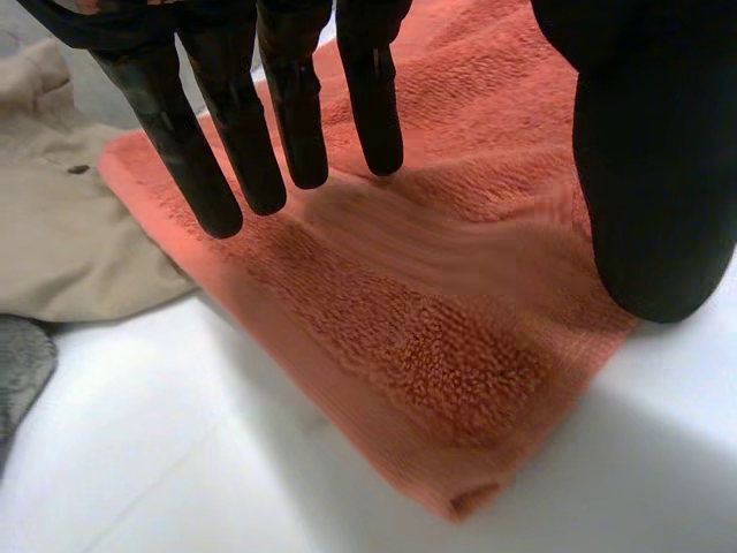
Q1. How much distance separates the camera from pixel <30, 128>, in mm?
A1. Its depth is about 353 millimeters.

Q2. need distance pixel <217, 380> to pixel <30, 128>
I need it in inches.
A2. ~12.9 inches

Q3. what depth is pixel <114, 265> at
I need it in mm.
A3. 226 millimeters or so.

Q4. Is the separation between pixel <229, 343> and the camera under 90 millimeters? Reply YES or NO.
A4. NO

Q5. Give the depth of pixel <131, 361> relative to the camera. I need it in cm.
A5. Looks like 19.3 centimeters.

